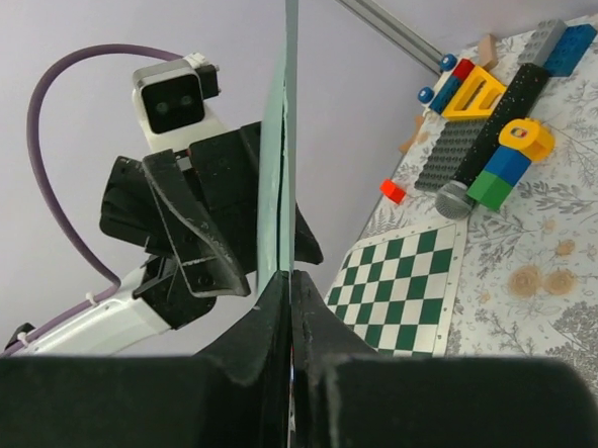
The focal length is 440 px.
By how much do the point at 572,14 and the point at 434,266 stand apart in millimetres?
397

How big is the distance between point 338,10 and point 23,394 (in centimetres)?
91.0

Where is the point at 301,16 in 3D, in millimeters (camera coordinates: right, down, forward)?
(4, -386, 814)

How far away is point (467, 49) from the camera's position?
32.33 inches

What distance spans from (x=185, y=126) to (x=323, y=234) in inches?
24.36

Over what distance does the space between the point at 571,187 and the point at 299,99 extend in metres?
0.509

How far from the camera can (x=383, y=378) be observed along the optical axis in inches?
1.27

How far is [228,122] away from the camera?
2.668 ft

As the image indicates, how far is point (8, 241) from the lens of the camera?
74.0 centimetres

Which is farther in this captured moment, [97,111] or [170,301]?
[97,111]

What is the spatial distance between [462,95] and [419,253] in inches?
10.68

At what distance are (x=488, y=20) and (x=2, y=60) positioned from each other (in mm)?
786

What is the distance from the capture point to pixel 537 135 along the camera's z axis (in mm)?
527

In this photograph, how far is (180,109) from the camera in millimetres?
312

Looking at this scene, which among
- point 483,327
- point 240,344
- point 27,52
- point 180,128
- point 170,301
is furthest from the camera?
point 27,52

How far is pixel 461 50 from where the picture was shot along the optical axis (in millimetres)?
840

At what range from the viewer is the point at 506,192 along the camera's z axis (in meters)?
0.564

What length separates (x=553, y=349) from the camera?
1.392 ft

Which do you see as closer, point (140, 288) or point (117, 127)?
point (140, 288)

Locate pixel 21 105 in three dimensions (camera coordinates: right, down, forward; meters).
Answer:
(-0.454, -0.194, 0.706)

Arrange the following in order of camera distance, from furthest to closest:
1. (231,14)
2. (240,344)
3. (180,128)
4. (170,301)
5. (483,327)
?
1. (231,14)
2. (483,327)
3. (170,301)
4. (180,128)
5. (240,344)

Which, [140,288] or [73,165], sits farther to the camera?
[73,165]

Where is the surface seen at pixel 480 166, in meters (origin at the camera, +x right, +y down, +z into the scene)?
(0.243, -0.077, 0.589)
